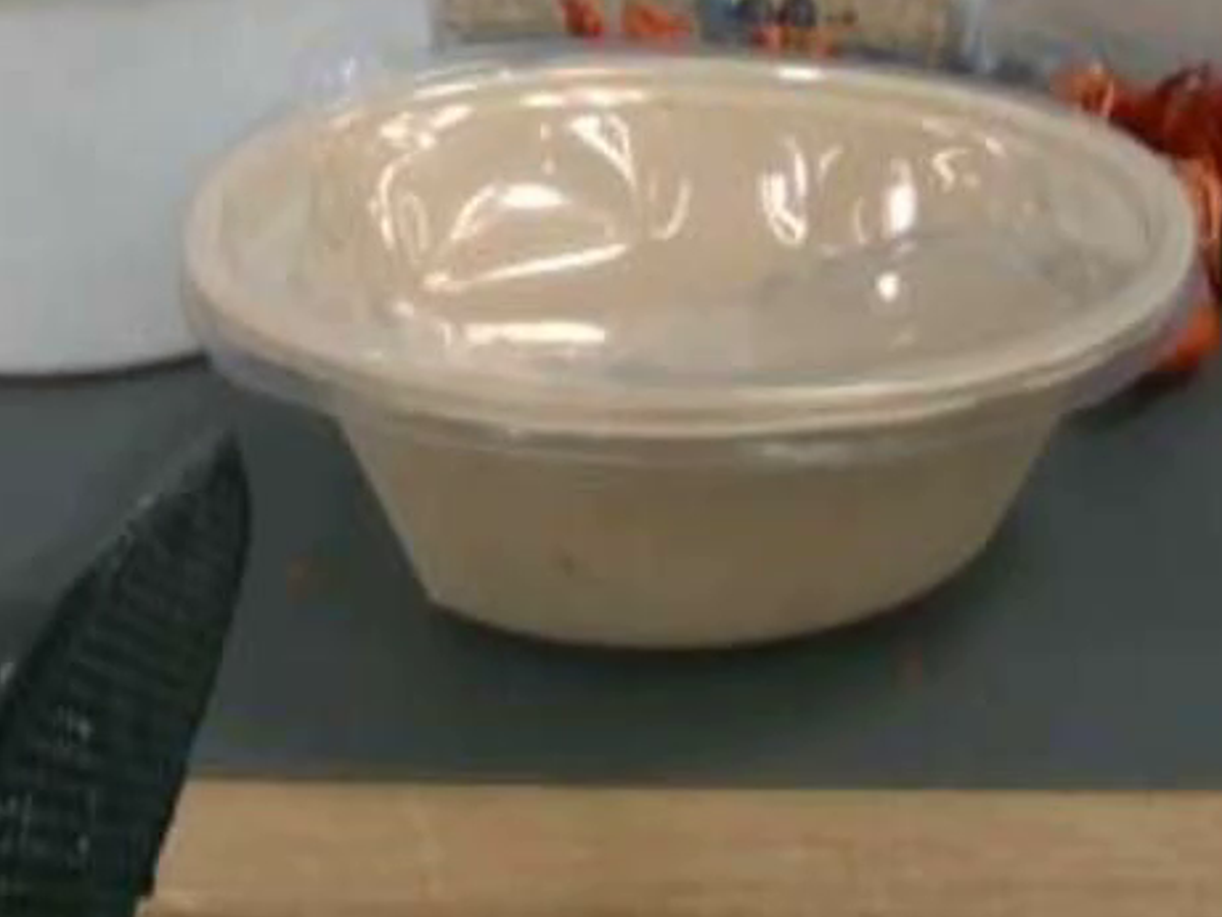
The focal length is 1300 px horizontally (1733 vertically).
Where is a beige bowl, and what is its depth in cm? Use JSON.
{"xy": [592, 451], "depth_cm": 20.1}
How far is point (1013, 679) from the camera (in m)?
0.264
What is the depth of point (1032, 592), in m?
0.287
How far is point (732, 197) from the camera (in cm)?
32.3
